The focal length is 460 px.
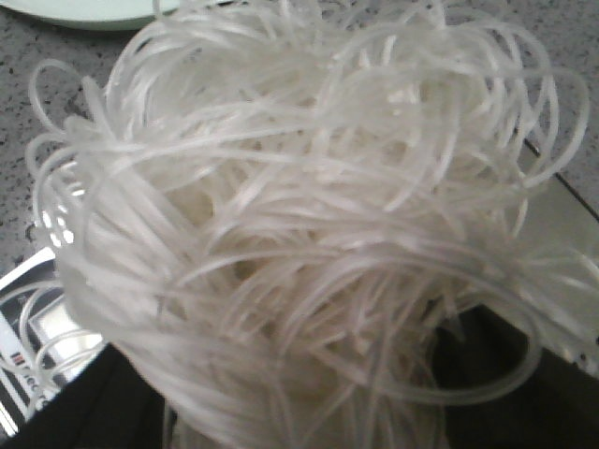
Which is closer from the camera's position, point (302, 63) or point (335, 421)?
point (335, 421)

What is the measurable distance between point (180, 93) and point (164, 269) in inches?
1.71

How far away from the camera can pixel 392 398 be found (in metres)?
0.079

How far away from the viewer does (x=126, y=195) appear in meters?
0.089

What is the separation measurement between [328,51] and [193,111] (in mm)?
35

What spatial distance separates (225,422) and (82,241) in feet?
0.138

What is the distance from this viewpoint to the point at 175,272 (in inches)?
3.32

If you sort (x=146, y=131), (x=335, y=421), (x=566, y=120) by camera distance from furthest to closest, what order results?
(x=566, y=120)
(x=146, y=131)
(x=335, y=421)

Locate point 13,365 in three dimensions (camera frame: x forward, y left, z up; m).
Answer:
(0.167, 0.101, -0.054)

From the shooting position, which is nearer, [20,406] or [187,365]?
[187,365]

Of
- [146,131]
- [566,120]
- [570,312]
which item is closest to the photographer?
[146,131]

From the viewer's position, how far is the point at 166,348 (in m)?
0.078

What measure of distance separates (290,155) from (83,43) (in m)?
0.157

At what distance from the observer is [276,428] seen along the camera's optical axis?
77 mm

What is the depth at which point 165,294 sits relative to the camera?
0.082 meters

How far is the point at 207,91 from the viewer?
106 mm

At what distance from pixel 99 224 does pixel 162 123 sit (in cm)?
2.6

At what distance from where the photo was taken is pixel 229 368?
0.079 metres

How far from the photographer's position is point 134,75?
0.110 m

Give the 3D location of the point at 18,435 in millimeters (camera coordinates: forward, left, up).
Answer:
(63, 38, -30)

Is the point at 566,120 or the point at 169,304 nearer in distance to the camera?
the point at 169,304

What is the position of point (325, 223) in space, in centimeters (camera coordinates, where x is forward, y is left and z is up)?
(8.9, -0.6, -0.2)

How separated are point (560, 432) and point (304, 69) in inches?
3.32
